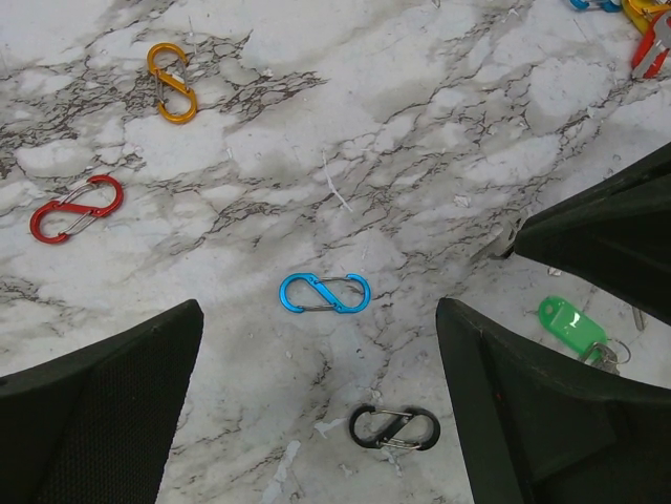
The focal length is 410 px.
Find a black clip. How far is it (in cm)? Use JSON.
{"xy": [395, 426], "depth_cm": 22.8}
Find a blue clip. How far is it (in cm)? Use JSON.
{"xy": [323, 293], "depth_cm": 23.4}
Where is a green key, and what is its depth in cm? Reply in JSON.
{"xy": [571, 324], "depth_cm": 25.3}
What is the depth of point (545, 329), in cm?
25.3
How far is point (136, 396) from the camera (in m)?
0.099
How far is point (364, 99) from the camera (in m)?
0.265
